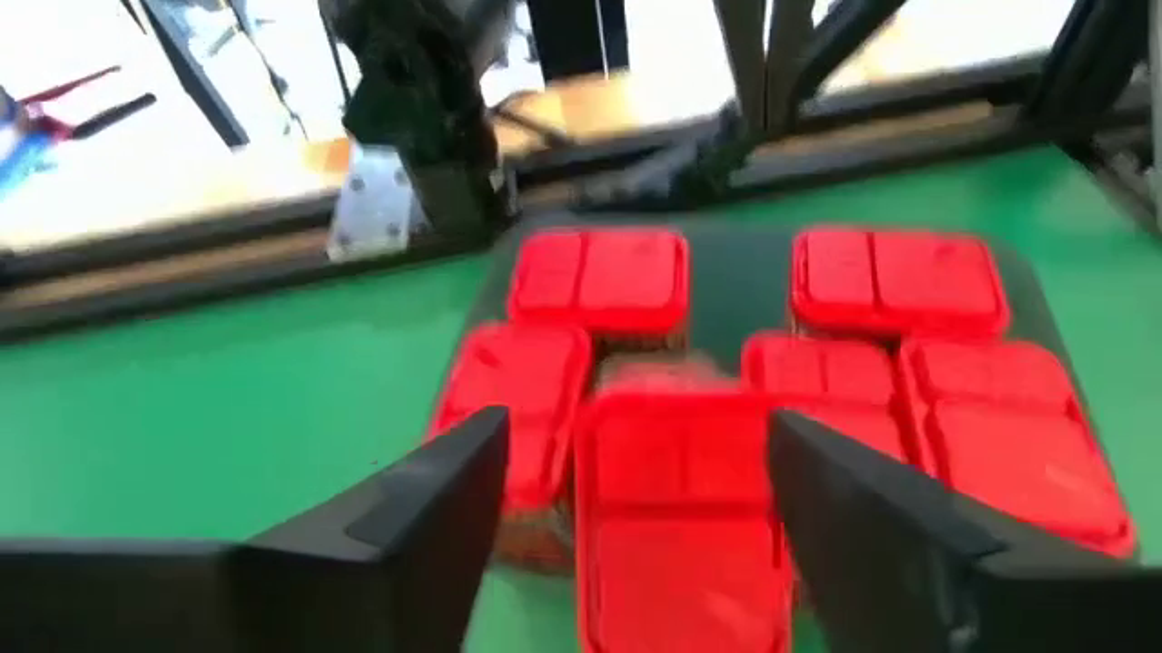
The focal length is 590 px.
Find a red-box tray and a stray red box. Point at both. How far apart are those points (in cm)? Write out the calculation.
Red-box tray: at (600, 278), depth ≈ 20.8 cm
Stray red box: at (890, 283), depth ≈ 18.6 cm
Gap in the image plane ≈ 9.2 cm
Depth gap = 20.8 − 18.6 = 2.2 cm
Distance = √(gap in the image plane² + depth gap²) = √(9.2² + 2.2²) = 9.5 cm
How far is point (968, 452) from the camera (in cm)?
14.9
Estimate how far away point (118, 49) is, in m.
2.382
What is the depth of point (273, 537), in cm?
6.2
